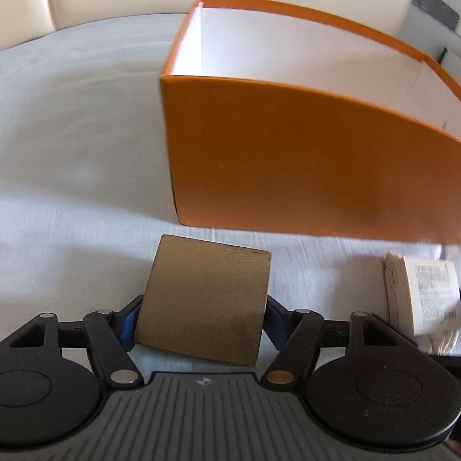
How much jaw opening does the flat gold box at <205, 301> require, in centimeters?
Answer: 5.5
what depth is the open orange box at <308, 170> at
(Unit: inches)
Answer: 5.0
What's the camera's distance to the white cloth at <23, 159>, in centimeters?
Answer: 21.9
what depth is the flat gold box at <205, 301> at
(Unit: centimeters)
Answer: 11.6
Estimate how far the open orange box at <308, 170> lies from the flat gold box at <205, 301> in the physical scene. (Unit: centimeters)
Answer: 8.4
